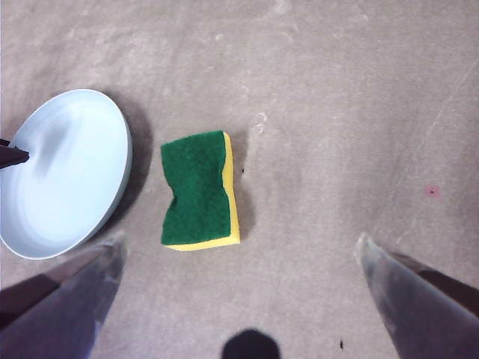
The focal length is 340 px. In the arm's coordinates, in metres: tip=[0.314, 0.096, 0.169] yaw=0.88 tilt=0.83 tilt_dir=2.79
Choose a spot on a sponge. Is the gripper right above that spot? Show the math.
Sponge: at (200, 221)
Where the gripper would land: (310, 283)
Gap right in the picture: about -0.083 m
Gap up in the picture: about 0.048 m
Picture right, in the arm's axes = (cos(yaw), sin(yaw)) = (cos(0.88), sin(0.88)) = (0.637, 0.771)
Picture up, in the arm's axes = (-sin(yaw), cos(yaw)) = (-0.771, 0.637)
Move = gap right * picture right + gap up * picture up = -0.083 * (0.637, 0.771) + 0.048 * (-0.771, 0.637) = (-0.090, -0.033) m
Target = tip + move = (0.314, 0.096) + (-0.090, -0.033) = (0.224, 0.063) m
Length of the move = sqrt((-0.090)^2 + (-0.033)^2) = 0.096 m
Lined up (within 0.02 m)? 0.096 >= 0.02, so no
